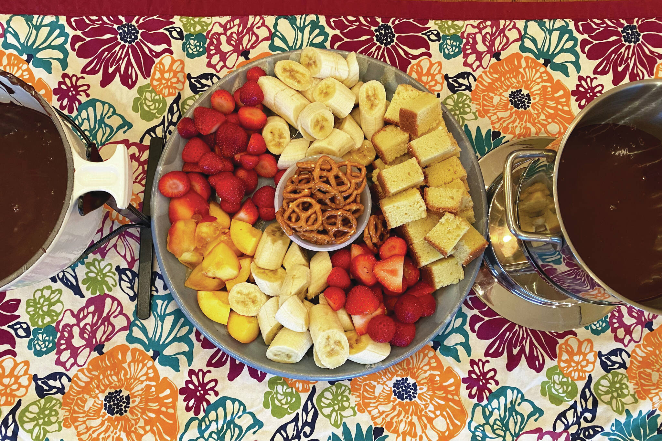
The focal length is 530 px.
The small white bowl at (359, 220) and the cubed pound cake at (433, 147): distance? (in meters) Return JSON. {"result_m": 0.117}
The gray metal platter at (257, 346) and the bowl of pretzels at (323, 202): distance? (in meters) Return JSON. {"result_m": 0.177}
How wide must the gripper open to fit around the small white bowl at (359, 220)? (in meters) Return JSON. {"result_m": 0.110}
